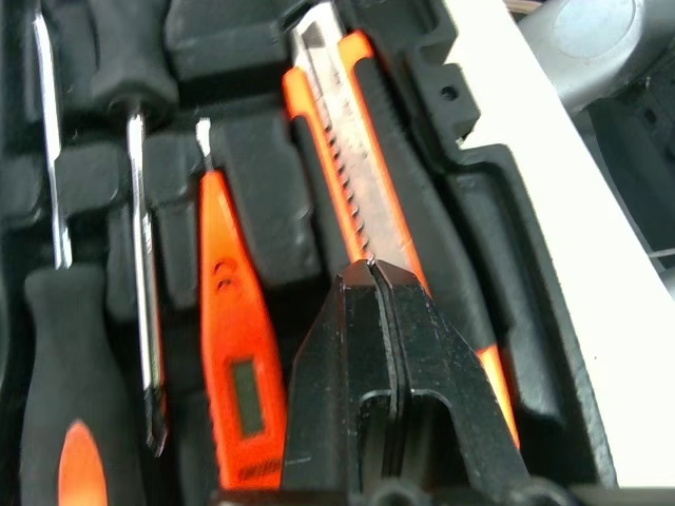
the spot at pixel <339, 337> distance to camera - 68 mm.
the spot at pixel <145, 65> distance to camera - 121 mm.
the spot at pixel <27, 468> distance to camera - 88 mm.
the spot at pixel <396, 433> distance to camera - 62 mm.
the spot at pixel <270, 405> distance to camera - 94 mm.
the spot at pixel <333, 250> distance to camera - 108 mm.
